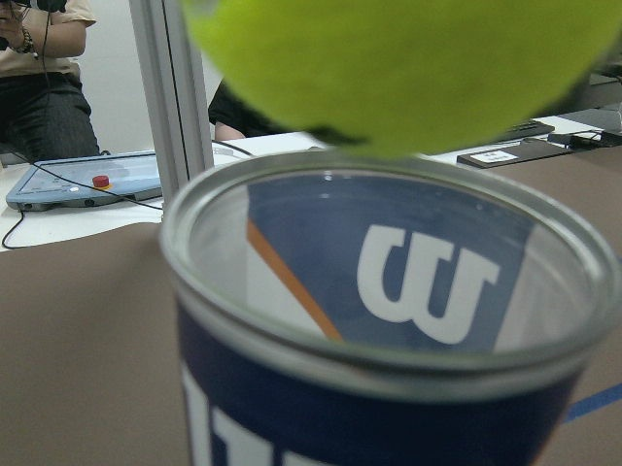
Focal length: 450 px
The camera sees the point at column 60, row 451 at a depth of 281 mm.
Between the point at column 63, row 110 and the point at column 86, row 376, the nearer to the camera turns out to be the point at column 86, row 376.
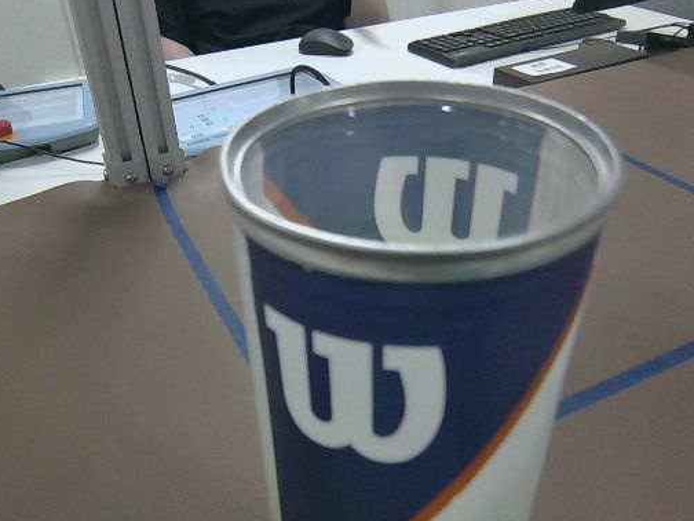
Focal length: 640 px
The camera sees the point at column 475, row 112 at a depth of 158 mm.
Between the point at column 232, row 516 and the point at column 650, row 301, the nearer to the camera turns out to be the point at column 232, row 516.
